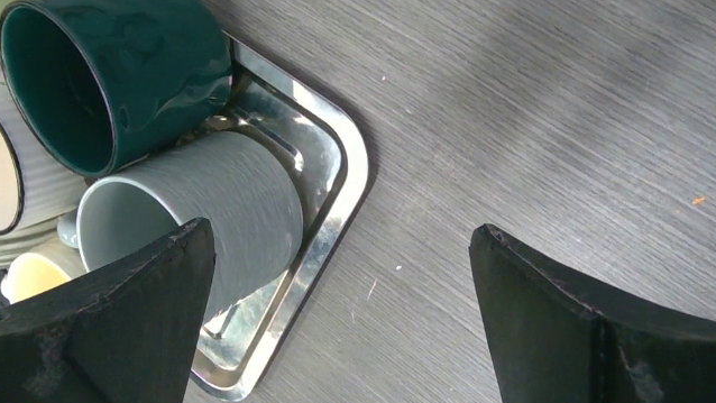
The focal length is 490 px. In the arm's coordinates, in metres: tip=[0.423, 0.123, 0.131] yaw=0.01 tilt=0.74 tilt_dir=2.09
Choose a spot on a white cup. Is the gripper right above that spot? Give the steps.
White cup: pixel (11, 188)
Where the gripper would land: (436, 160)
Error right in the image ≈ -0.212 m
Error up in the image ≈ -0.016 m
Image right, in the arm's axes = (cos(yaw), sin(yaw)) = (cos(0.01), sin(0.01)) = (1.000, 0.010)
Image up, in the arm's axes = (-sin(yaw), cos(yaw)) = (-0.010, 1.000)
Move = error right × image right + error up × image up = -0.212 × (1.000, 0.010) + (-0.016) × (-0.010, 1.000) = (-0.212, -0.018) m
New position = tip + move = (0.423, 0.123) + (-0.212, -0.018) = (0.211, 0.105) m
Distance to move = √((-0.212)² + (-0.018)²) = 0.213 m
Lined up (within 0.02 m)? 0.213 ≥ 0.02, so no
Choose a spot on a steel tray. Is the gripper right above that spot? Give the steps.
Steel tray: pixel (275, 109)
Where the gripper would land: (436, 160)
Error right in the image ≈ -0.098 m
Error up in the image ≈ 0.022 m
Image right, in the arm's axes = (cos(yaw), sin(yaw)) = (cos(0.01), sin(0.01)) = (1.000, 0.010)
Image up, in the arm's axes = (-sin(yaw), cos(yaw)) = (-0.010, 1.000)
Move = error right × image right + error up × image up = -0.098 × (1.000, 0.010) + 0.022 × (-0.010, 1.000) = (-0.098, 0.021) m
New position = tip + move = (0.423, 0.123) + (-0.098, 0.021) = (0.325, 0.144) m
Distance to move = √((-0.098)² + 0.021²) = 0.100 m
Lined up (within 0.02 m)? 0.100 ≥ 0.02, so no
